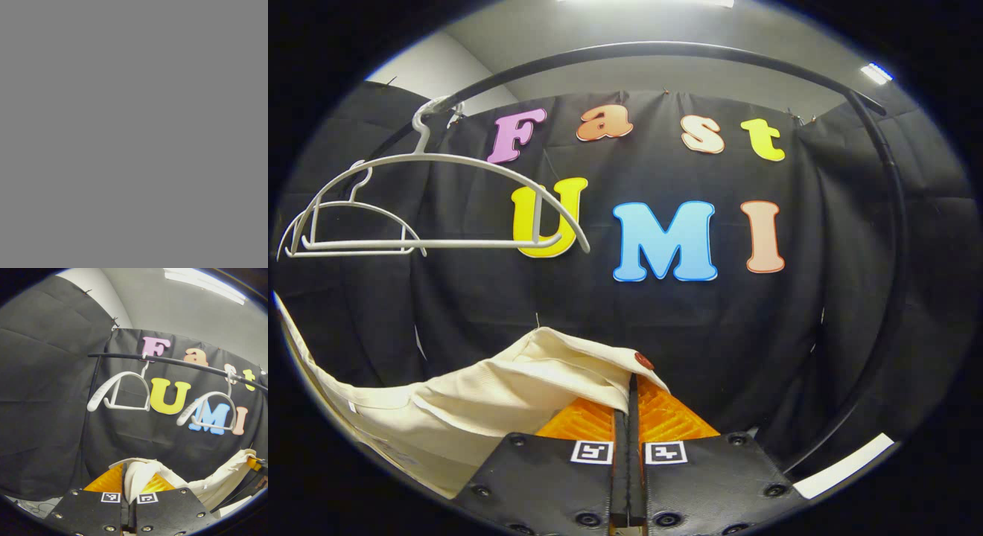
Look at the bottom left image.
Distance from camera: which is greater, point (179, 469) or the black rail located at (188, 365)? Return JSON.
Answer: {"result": "point (179, 469)"}
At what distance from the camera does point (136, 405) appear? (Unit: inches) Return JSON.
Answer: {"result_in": 38.3}
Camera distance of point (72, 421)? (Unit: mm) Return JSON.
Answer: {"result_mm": 849}
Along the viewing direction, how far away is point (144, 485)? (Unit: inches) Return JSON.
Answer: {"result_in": 3.2}
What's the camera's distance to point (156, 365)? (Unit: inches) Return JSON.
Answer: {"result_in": 40.2}
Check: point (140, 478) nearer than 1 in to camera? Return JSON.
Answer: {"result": false}
